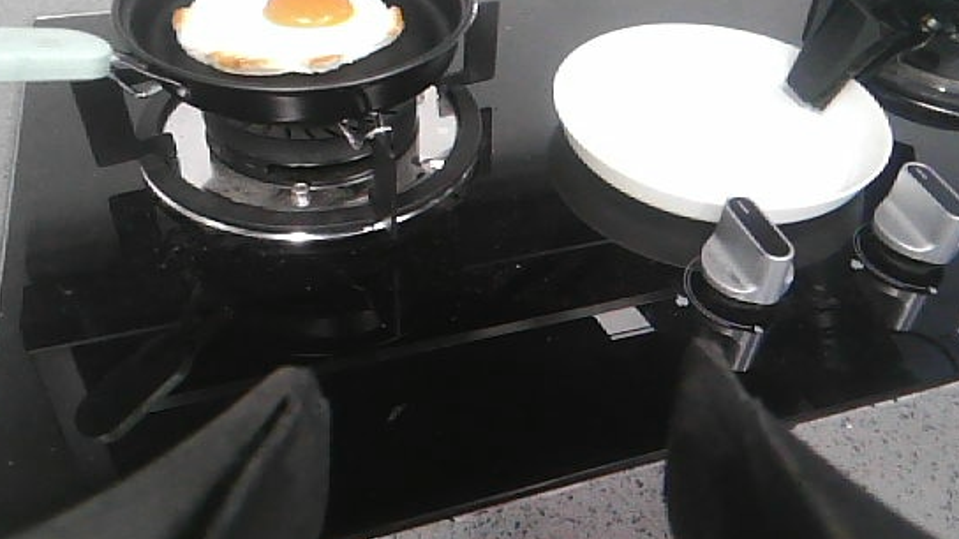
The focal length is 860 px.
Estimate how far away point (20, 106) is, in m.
0.481
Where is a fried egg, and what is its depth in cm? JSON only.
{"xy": [263, 25], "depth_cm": 41.4}
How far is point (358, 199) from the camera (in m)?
0.418
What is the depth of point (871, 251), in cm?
42.5
